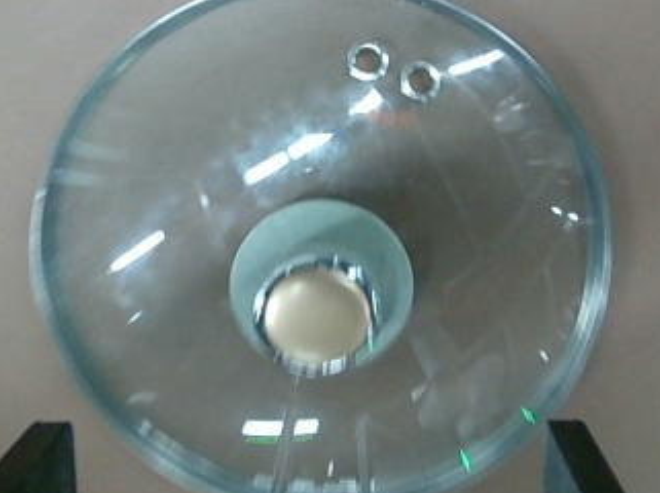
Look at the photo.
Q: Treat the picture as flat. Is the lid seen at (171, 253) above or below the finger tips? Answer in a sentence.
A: The lid seen at (171, 253) appears above the finger tips in the picture.
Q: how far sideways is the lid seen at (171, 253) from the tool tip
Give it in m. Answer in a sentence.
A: Centering the tool tip on the lid seen at (171, 253) calls for a sideways translation of 0.069 meters to the left.
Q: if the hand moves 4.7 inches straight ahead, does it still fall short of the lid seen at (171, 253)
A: Yes.
